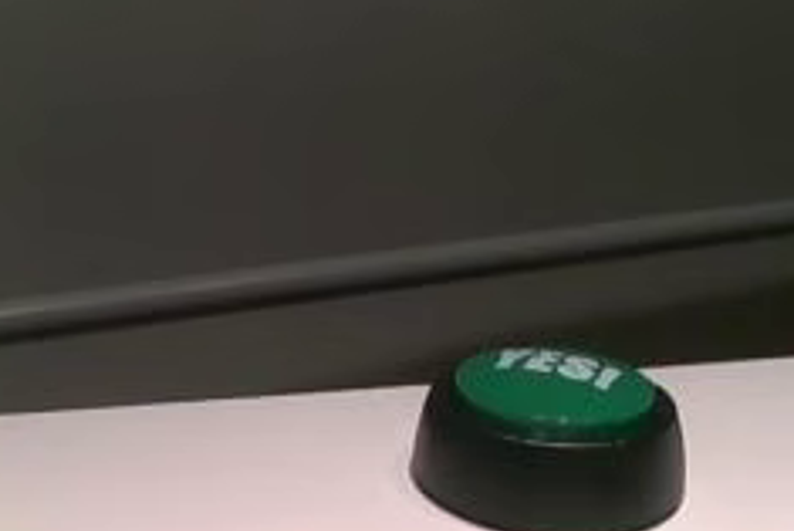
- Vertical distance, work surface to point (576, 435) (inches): 1.1
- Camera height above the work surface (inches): 7.8
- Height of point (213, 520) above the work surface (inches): 0.0
